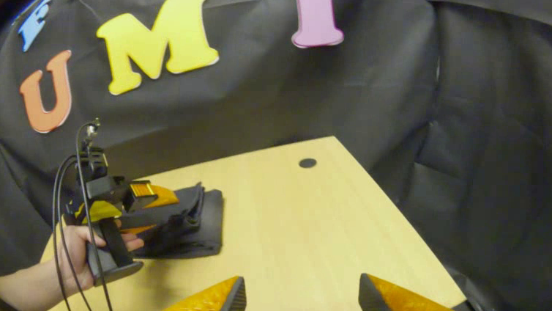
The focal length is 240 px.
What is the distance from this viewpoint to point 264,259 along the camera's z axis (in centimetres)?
39.9

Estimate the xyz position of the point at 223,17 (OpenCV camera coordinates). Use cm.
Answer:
(-15.8, -44.9, 55.4)

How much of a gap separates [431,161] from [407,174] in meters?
0.13

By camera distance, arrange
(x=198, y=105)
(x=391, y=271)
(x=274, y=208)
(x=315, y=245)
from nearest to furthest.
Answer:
(x=391, y=271) < (x=315, y=245) < (x=274, y=208) < (x=198, y=105)

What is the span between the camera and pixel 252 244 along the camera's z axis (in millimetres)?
439

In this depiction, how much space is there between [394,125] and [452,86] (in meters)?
0.26

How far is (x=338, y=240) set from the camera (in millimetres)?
405

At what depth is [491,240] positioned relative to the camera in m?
0.49

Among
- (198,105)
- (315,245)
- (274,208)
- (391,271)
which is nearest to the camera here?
(391,271)

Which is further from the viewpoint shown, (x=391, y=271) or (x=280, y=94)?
(x=280, y=94)

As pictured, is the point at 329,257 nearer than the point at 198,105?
Yes

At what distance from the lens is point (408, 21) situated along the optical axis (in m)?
0.55

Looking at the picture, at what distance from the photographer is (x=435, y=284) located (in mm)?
260

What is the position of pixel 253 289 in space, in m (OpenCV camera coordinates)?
(-0.044, 0.257, 0.342)

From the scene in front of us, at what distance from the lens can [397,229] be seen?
39.2cm

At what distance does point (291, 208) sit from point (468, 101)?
0.65 metres

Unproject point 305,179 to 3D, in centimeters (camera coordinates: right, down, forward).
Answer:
(7.7, 7.0, 60.6)

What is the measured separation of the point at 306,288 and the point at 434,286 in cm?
21.8

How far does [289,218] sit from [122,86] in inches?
26.58

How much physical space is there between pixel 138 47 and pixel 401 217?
0.87 meters

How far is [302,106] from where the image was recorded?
0.72 meters

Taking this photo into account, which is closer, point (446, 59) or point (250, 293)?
point (250, 293)

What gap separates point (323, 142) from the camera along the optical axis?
0.77m
